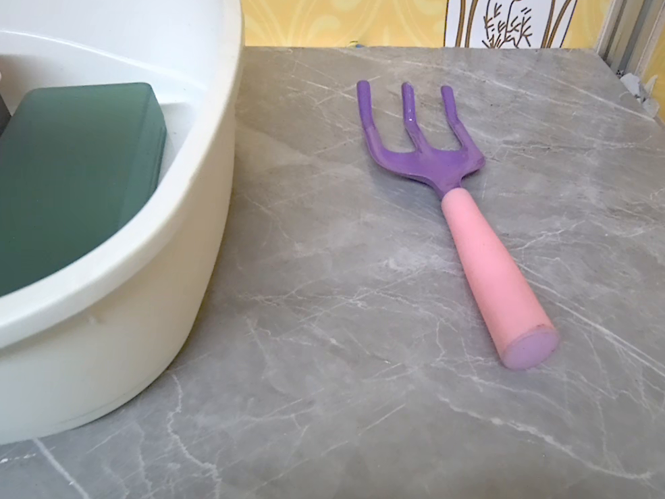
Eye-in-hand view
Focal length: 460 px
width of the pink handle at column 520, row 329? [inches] 0.9 inches
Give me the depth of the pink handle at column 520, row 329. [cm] 19.1 centimetres
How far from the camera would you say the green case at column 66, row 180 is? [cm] 21.7 centimetres
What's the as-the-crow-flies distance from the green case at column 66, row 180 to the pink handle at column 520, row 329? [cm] 22.1 centimetres
